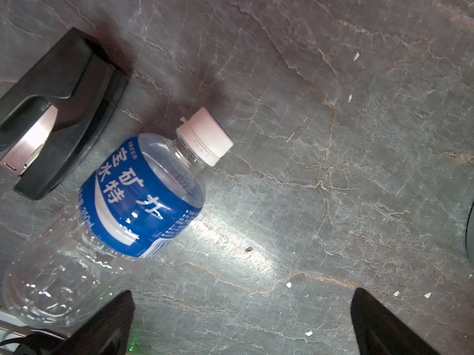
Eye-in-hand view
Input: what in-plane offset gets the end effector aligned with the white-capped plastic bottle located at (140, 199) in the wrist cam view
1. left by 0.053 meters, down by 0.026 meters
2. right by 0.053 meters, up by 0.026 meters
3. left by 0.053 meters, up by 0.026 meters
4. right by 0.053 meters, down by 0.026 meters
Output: 3.
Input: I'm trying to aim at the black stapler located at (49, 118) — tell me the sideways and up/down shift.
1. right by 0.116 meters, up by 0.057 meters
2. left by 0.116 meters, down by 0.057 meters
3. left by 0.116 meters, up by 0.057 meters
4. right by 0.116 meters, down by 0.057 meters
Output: 3.
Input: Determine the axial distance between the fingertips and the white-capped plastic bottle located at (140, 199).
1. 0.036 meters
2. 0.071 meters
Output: 1.
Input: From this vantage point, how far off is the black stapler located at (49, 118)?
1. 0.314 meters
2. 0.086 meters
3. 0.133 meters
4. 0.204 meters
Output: 3.
